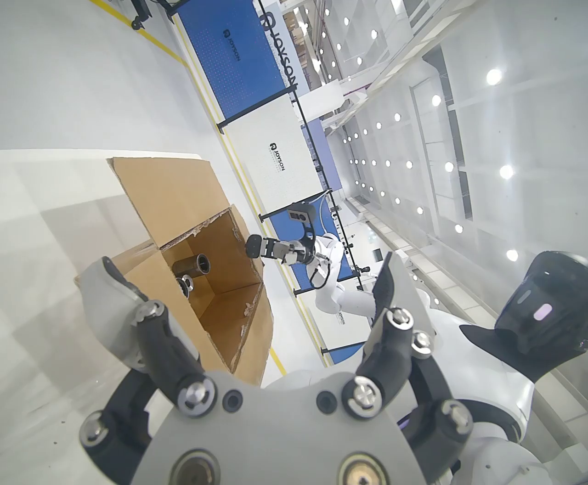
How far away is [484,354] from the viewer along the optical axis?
412 mm

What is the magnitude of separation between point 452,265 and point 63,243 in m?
7.289

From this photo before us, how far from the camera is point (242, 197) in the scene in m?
3.093

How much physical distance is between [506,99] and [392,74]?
259.5cm

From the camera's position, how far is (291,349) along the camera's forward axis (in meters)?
2.831

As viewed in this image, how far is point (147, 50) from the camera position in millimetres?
1919

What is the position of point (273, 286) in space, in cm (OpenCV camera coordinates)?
(-11.0, 55.3, 302.9)

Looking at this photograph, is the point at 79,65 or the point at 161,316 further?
the point at 79,65

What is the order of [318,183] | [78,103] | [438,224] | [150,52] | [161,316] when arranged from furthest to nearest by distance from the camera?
[438,224] > [318,183] > [150,52] > [78,103] > [161,316]

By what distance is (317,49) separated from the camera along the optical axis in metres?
6.581

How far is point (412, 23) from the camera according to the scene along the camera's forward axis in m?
4.078

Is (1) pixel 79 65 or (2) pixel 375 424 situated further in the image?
(1) pixel 79 65

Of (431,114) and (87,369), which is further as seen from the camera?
(431,114)

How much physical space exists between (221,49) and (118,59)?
168.9cm

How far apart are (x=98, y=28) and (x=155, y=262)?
2214 mm

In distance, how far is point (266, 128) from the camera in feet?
9.670

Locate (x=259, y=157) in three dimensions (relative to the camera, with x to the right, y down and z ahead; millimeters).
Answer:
(-308, -1261, 3100)

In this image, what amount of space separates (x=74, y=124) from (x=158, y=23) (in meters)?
2.304

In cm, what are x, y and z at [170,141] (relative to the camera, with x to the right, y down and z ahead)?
(-95.3, -90.1, 185.4)

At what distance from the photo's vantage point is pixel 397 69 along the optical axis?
188.69 inches

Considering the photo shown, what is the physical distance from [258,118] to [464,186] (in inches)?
191.54

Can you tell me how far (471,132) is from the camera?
4.210 m

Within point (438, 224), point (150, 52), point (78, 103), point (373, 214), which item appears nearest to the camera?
point (78, 103)
